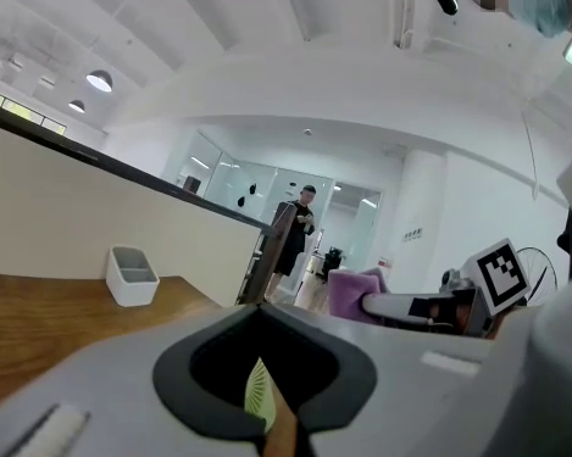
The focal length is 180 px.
The spot at pixel (94, 143) appears at a camera distance of 3.00m.
The range from the camera to the spot at pixel (159, 81) is 2.96m.
The vector from the spot at pixel (129, 213) to the spot at pixel (94, 143) has a length of 5.77m.
The depth of the spot at pixel (242, 278) exceeds that of the spot at pixel (129, 213) by 0.69m.
Between the spot at pixel (99, 144) and the spot at pixel (184, 122), the one more in the foreground is the spot at pixel (184, 122).
The spot at pixel (226, 83) appears at a camera distance of 2.24m.
